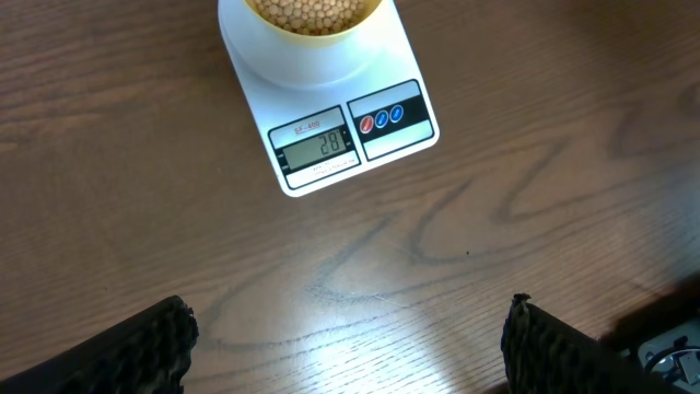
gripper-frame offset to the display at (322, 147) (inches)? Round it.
1 in left / 1 in down / 9 in forward

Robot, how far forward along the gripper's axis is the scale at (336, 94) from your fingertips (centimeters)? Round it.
approximately 24 cm

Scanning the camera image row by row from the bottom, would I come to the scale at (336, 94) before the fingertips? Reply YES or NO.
NO

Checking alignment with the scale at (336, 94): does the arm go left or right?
left

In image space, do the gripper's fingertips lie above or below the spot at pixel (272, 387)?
above

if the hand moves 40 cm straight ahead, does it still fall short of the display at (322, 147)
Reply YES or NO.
NO

